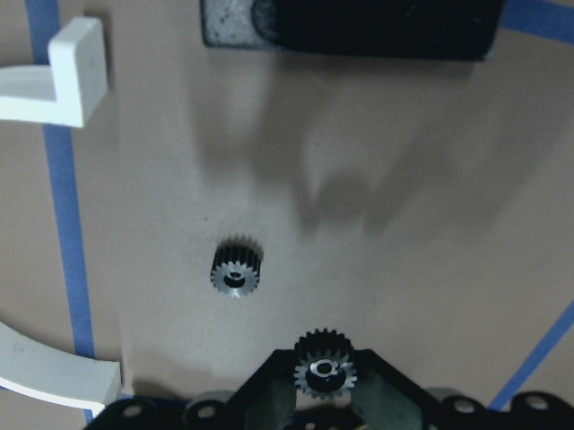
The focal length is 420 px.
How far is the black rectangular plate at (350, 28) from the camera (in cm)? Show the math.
Actual size ≈ 8.9 cm
Opposite edges: (202, 30), (496, 30)
Size in the image = 496 − 202 = 294 px
Depth = focal length × actual size / size in the image = 420 × 8.9 / 294 = 12.7 cm
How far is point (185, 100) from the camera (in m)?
0.153
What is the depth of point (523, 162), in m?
0.171
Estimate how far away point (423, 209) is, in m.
0.184
